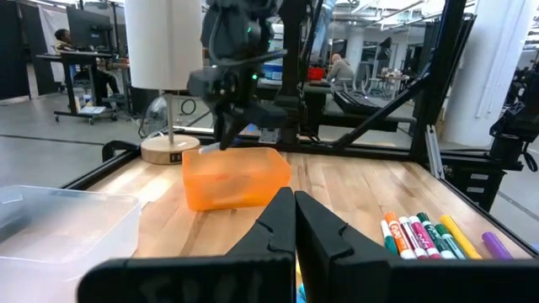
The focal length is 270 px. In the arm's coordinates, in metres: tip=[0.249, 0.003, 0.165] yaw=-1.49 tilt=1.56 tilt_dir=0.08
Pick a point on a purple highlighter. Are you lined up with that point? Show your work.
Purple highlighter: at (497, 248)
Spot straight below the gripper: below the picture
Offset right in the picture ≈ 0.281 m
Offset up in the picture ≈ 0.180 m
Picture right, in the arm's axes = (cos(yaw), sin(yaw)) = (cos(-1.49), sin(-1.49)) = (0.081, -0.997)
Picture up, in the arm's axes = (-sin(yaw), cos(yaw)) = (0.997, 0.081)
Move = offset right · picture right + offset up · picture up = 0.281 · (0.081, -0.997) + 0.180 · (0.997, 0.081) = (0.202, -0.266) m
Goal = tip + move = (0.249, 0.003) + (0.202, -0.266) = (0.451, -0.263) m
Length of the move = √(0.202² + (-0.266)²) = 0.334 m
Lined up (within 0.02 m)? 0.334 ≥ 0.02, so no
